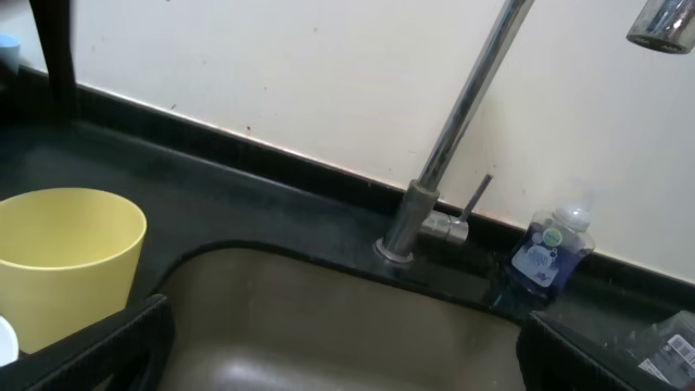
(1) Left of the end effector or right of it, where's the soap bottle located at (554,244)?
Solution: Right.
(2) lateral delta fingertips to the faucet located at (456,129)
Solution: Roughly 108 mm right.
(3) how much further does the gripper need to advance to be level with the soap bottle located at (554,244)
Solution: Around 294 mm forward.
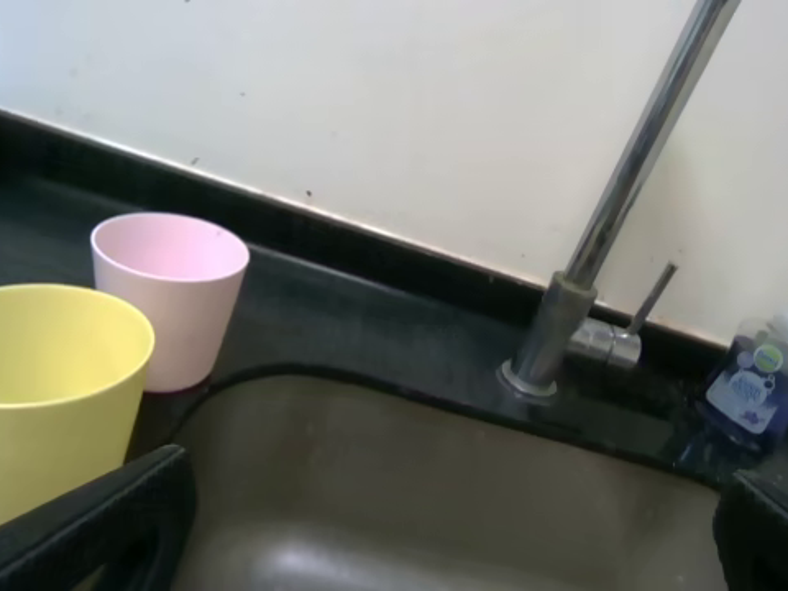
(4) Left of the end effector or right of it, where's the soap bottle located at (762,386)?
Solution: Right.
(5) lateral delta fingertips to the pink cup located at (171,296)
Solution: Roughly 150 mm left.
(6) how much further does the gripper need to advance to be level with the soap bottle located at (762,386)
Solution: Around 291 mm forward.
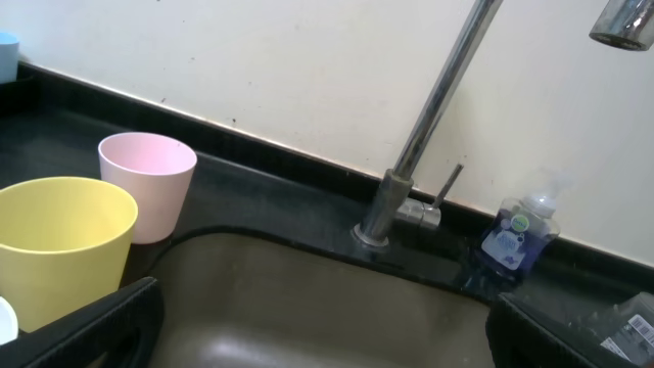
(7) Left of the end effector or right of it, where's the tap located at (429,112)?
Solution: Right.
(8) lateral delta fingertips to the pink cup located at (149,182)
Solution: Roughly 149 mm left.
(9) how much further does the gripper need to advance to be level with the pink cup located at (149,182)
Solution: Around 173 mm forward.
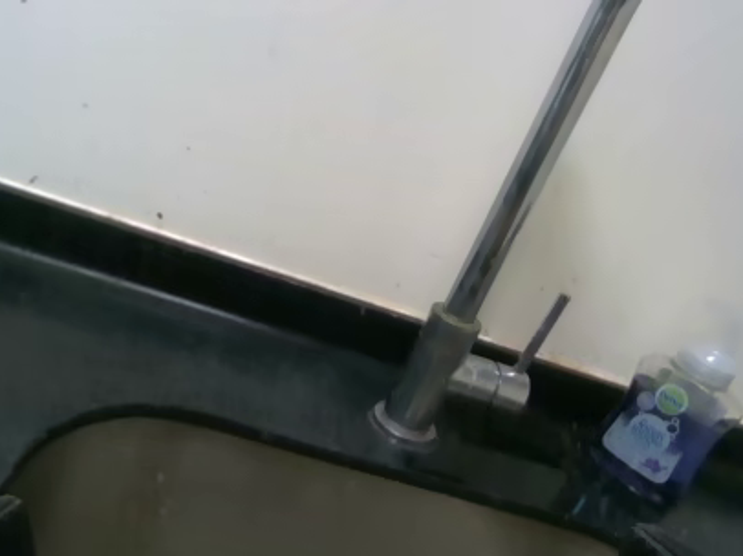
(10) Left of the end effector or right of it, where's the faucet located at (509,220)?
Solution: Right.
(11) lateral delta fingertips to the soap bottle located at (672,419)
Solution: Roughly 251 mm right.
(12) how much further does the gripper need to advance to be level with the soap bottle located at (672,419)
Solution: Around 292 mm forward.
